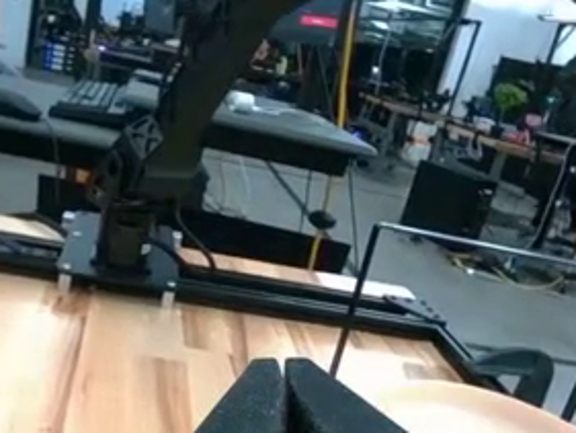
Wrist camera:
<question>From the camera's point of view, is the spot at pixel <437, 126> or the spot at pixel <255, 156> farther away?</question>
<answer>the spot at pixel <437, 126></answer>
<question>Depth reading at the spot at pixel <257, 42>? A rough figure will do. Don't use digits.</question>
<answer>two feet</answer>
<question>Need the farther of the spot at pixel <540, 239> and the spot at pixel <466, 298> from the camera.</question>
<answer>the spot at pixel <540, 239></answer>
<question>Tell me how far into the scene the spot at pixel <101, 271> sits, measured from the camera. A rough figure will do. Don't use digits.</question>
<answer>two feet</answer>
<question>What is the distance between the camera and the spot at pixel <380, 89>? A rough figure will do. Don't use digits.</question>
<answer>seventeen feet</answer>
